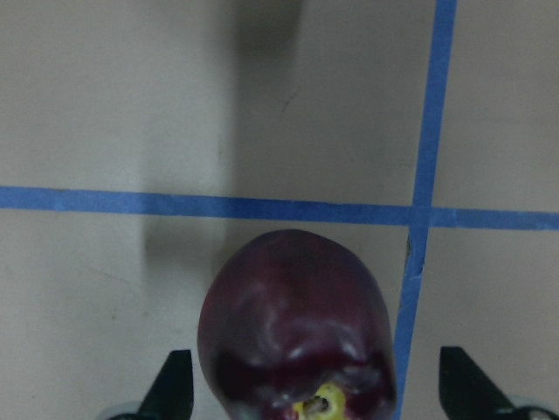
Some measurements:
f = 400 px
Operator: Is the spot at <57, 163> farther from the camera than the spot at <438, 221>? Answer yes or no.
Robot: no
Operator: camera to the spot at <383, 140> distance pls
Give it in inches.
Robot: roughly 7.5 inches
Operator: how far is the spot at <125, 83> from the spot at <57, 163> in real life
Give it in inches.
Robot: roughly 1.8 inches
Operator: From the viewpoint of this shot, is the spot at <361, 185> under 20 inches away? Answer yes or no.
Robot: yes
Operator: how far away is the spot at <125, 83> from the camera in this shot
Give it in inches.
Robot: roughly 6.7 inches
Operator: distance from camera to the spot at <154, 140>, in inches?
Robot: roughly 7.0 inches
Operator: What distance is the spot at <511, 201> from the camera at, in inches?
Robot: roughly 8.1 inches
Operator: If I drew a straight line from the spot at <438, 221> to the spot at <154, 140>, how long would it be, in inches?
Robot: roughly 5.6 inches
